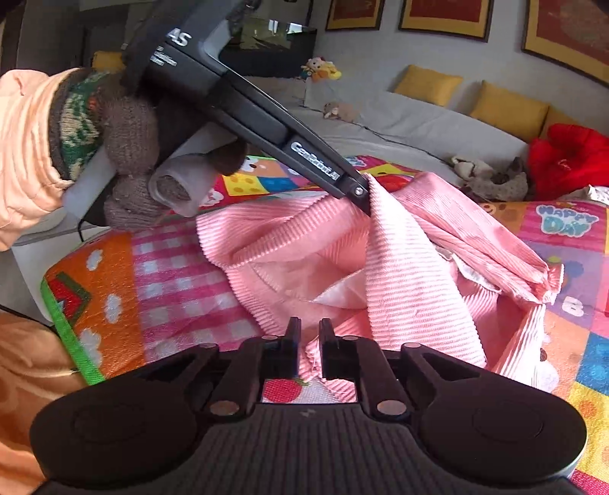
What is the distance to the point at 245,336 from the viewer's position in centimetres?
18.6

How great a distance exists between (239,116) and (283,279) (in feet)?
0.467

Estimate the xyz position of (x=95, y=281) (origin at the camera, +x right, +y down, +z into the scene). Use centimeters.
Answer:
(-18.5, 2.1, 19.6)

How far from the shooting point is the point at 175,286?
21.1cm

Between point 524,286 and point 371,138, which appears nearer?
point 524,286

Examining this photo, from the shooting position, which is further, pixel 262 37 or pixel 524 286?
pixel 262 37

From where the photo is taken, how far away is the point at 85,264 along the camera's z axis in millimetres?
210

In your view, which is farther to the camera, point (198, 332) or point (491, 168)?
point (491, 168)

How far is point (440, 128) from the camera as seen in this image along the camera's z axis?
3.964ft

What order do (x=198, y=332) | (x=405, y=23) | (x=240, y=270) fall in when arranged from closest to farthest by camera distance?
(x=198, y=332) → (x=240, y=270) → (x=405, y=23)

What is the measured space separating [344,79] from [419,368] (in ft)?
7.756

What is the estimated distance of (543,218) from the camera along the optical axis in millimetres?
413

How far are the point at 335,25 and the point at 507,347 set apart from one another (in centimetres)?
270.9

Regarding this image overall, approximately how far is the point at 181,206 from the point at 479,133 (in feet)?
4.493

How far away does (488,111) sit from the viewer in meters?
1.052

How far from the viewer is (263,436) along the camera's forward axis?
0.150ft

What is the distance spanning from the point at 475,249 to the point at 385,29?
2.082 metres

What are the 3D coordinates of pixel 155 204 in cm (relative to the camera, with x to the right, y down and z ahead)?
(-8.5, -3.0, 14.0)

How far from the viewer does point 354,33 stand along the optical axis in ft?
5.687

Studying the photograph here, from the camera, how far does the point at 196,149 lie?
137 millimetres

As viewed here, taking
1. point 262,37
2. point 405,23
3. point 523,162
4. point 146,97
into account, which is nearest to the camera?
point 146,97

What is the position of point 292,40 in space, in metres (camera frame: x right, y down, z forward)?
(-0.160, -2.118, 2.164)

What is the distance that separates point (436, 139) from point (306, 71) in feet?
4.668
